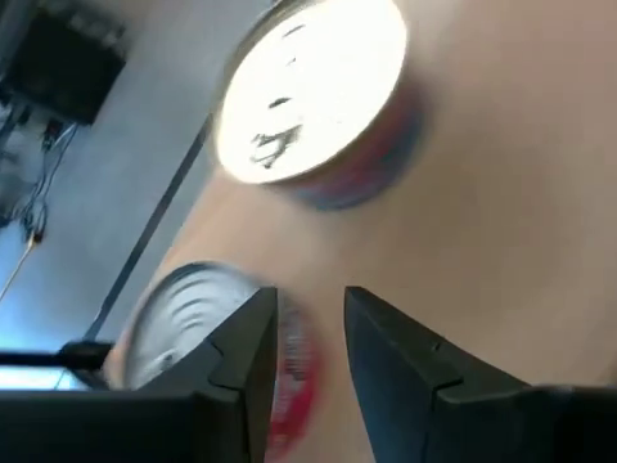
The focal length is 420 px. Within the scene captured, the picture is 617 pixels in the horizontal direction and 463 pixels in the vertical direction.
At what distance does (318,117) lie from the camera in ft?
0.484

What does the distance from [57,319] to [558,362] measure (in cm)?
233.6

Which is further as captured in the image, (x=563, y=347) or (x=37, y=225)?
(x=37, y=225)

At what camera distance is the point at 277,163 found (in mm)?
151

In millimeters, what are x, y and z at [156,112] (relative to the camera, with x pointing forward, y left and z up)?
(2026, 761, 593)

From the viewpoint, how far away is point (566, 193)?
0.452ft

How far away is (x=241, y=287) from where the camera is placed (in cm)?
16.5

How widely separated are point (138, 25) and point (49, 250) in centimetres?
142.9

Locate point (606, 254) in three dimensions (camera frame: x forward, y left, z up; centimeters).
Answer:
(12.8, -8.7, -0.7)

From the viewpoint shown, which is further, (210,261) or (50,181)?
(50,181)

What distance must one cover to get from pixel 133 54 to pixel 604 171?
105.65 inches

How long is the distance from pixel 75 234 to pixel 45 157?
90.3 cm

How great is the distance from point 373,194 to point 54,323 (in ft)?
7.536

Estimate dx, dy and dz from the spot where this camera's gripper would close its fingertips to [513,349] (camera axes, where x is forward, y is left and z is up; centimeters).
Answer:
(2.3, -6.1, -1.6)

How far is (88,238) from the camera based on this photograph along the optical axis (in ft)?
6.713

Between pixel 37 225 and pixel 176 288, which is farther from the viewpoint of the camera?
pixel 37 225

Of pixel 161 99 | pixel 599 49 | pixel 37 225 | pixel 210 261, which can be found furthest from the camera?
pixel 37 225

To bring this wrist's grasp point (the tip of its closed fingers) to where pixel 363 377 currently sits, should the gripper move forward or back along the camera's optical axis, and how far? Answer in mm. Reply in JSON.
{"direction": "back", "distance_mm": 19}

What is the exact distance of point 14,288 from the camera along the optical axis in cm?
236.8

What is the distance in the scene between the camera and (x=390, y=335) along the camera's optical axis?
78mm

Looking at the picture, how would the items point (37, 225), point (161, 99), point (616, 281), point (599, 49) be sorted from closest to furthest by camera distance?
1. point (616, 281)
2. point (599, 49)
3. point (161, 99)
4. point (37, 225)

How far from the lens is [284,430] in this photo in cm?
16.0

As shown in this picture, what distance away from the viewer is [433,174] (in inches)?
6.45

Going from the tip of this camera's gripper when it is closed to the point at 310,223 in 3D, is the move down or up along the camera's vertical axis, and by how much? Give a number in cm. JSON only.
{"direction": "up", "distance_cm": 2.4}

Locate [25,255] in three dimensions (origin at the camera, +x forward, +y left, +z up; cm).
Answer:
(240.5, 173.1, -14.5)

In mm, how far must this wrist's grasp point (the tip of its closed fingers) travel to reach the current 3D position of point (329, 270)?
67

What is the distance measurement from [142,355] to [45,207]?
2.746 m
